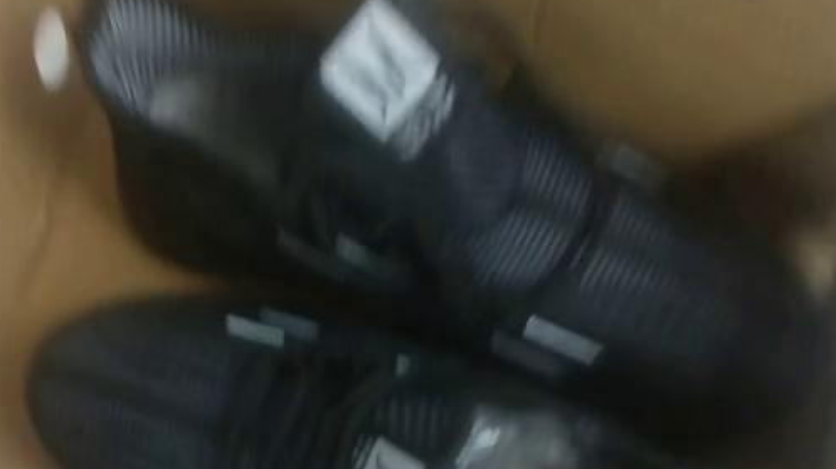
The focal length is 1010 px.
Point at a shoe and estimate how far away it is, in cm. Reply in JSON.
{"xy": [362, 163], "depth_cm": 31.8}
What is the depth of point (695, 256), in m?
0.333
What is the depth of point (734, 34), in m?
0.314
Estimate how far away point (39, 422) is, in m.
0.368
